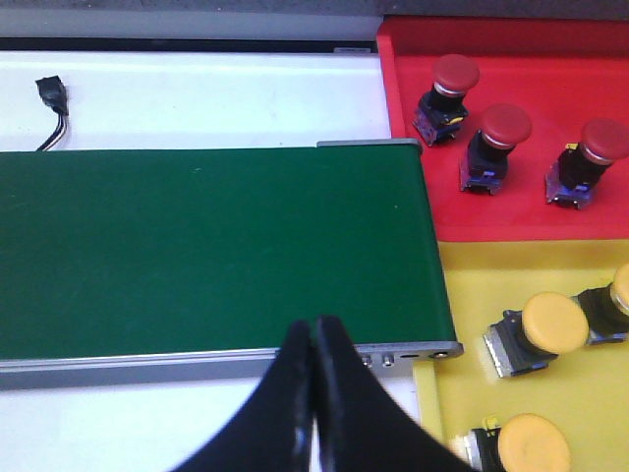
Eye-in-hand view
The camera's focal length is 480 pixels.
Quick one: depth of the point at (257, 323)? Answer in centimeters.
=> 29.5 cm.
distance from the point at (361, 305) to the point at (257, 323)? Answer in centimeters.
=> 6.5 cm.
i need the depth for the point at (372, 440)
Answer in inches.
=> 2.6 in.
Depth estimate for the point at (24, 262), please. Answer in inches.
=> 12.1 in.
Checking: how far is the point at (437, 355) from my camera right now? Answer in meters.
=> 0.297 m.
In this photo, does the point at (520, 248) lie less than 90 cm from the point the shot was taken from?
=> Yep.
